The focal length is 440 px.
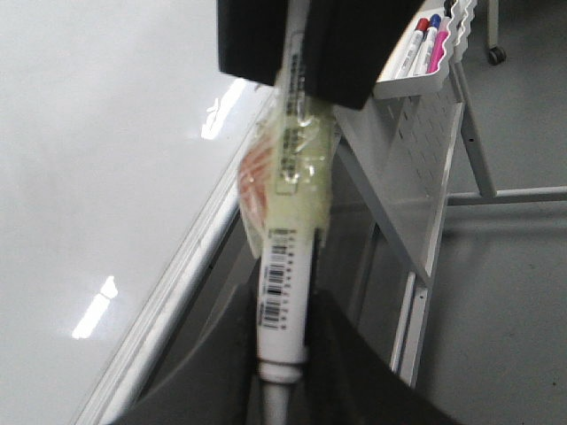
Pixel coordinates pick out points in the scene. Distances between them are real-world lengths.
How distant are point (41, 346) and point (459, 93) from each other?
867 mm

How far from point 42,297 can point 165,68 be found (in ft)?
0.530

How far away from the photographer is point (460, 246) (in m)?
1.165

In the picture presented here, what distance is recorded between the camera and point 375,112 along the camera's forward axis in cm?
55.0

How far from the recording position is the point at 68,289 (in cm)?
21.4

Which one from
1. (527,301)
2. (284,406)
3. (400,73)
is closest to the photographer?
(284,406)

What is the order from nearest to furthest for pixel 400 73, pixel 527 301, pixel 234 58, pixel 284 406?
pixel 284 406 < pixel 234 58 < pixel 400 73 < pixel 527 301

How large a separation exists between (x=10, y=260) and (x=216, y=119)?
0.479 ft

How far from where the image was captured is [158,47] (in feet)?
0.974

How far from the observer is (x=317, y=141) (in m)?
0.109

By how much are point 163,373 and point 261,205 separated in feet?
0.506

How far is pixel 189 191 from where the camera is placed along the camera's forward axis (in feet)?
0.866

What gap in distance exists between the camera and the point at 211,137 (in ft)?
0.942

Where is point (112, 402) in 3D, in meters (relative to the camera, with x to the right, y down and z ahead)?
(-0.077, 0.094, 0.199)

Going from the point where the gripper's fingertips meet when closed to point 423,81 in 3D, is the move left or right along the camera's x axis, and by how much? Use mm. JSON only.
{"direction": "right", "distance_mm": 161}

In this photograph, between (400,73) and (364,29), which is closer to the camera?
(364,29)

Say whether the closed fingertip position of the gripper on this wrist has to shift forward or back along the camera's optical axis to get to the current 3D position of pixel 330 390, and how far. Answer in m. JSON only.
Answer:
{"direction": "back", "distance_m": 0.040}

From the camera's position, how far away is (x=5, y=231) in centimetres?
21.2

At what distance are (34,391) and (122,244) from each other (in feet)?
0.250

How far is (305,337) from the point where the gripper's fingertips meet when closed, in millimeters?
16

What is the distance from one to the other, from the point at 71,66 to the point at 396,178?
0.441 metres

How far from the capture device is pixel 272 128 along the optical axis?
11.1 cm

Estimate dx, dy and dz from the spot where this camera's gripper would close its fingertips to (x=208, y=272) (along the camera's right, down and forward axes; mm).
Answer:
(-42, 11, 132)

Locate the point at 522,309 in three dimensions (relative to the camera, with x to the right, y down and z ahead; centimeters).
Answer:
(53.1, 25.5, 98.3)

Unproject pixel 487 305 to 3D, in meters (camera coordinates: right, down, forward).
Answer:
(0.475, 0.257, 1.028)

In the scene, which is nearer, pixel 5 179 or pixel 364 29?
pixel 364 29

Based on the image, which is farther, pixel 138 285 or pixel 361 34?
pixel 138 285
